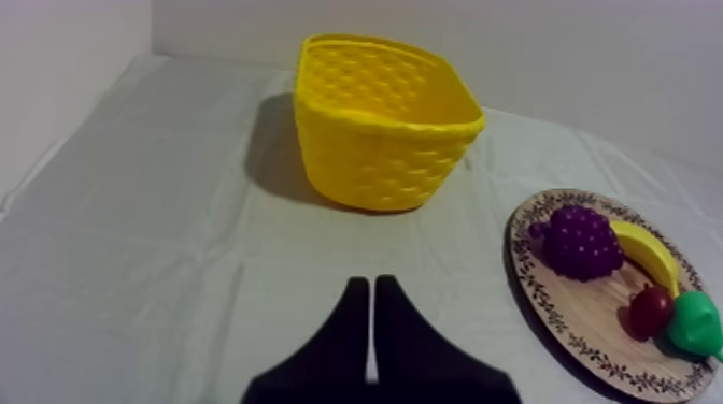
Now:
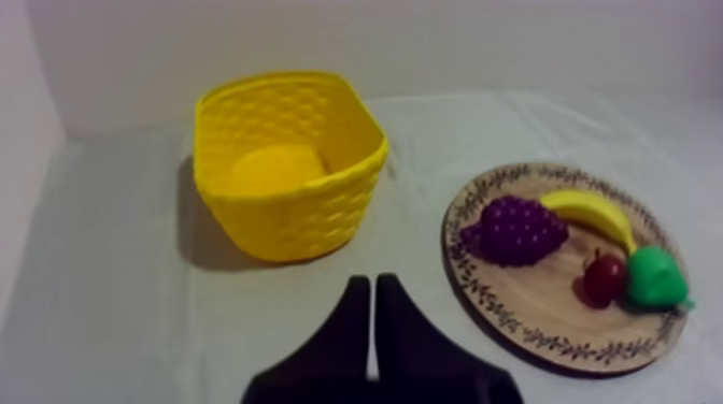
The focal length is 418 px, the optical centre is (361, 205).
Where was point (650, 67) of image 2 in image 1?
[716, 150]
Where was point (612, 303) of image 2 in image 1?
[650, 340]
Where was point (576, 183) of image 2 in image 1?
[634, 223]
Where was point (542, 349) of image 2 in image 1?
[584, 357]
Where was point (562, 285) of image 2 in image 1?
[608, 308]
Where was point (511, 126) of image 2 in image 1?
[582, 161]
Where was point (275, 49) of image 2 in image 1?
[383, 25]
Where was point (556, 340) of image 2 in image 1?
[597, 353]
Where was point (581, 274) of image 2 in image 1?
[627, 304]
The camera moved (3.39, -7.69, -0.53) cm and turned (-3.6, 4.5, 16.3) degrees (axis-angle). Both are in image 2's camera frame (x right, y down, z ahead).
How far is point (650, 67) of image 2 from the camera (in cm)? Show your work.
Match in image 1: (716, 150)
Lens distortion: too large to triangulate
Depth by eye ≈ 78.7 cm
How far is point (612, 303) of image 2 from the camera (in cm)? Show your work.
Match in image 1: (650, 340)
Lens distortion: too large to triangulate
Depth by eye ≈ 39.6 cm
